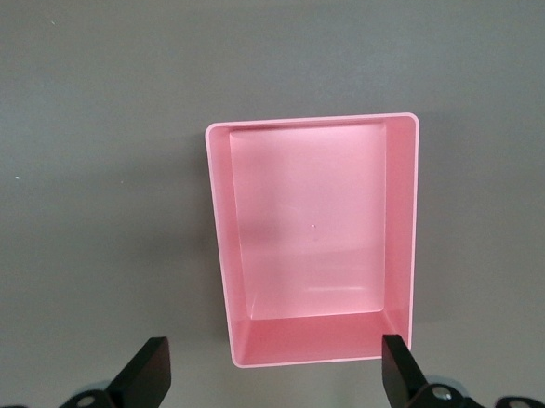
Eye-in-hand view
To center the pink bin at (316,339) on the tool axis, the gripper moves 4 cm to the right and 17 cm down.
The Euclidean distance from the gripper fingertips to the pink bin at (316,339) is 38 cm.
